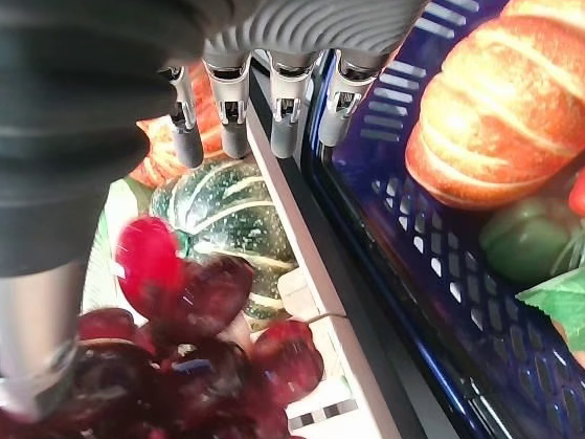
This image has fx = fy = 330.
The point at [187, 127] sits 168 mm from the camera.
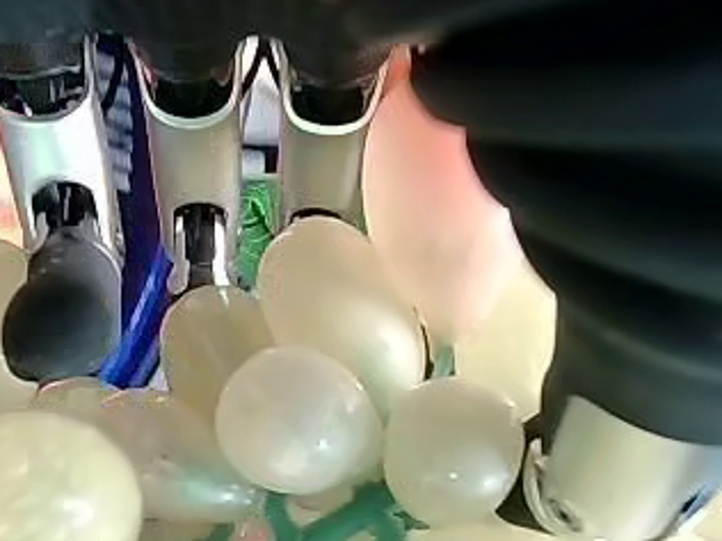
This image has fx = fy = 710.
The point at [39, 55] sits 96 mm from the camera.
